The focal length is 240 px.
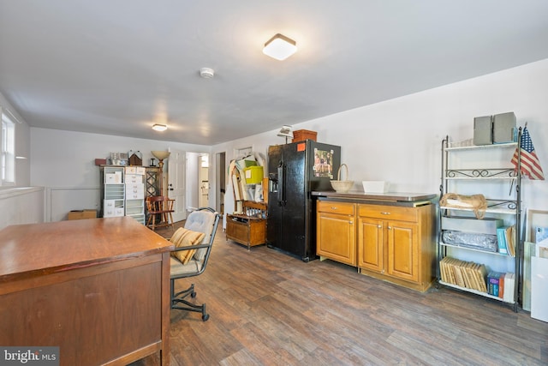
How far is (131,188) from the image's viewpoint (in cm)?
611

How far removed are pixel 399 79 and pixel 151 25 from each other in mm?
2629

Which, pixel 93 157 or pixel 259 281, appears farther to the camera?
pixel 93 157

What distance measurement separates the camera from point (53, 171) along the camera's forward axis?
5.74 meters

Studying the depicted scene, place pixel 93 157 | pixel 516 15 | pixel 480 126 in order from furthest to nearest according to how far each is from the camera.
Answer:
pixel 93 157 > pixel 480 126 > pixel 516 15

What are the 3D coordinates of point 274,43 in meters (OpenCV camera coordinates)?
(0.00, -1.16, 2.01)

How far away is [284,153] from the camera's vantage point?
4.10m

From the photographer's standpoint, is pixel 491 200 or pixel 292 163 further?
pixel 292 163

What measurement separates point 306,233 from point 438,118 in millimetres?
2351

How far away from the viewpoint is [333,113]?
430cm

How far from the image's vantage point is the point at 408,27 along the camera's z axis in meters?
1.92

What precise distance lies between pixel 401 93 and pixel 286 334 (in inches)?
127

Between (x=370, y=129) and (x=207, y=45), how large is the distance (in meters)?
2.71

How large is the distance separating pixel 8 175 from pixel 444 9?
6157mm

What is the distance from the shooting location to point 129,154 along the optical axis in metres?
6.46

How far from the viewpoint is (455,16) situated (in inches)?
70.9

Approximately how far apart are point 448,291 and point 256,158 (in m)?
4.46

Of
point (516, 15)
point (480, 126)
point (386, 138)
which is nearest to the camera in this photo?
point (516, 15)

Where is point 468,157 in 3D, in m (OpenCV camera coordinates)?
(2.30, -0.30, 2.87)

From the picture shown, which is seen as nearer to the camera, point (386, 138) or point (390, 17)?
point (390, 17)

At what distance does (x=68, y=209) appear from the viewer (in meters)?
5.96

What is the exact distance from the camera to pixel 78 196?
19.9 feet

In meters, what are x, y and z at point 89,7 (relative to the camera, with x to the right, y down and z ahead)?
(-1.28, -1.22, 1.68)
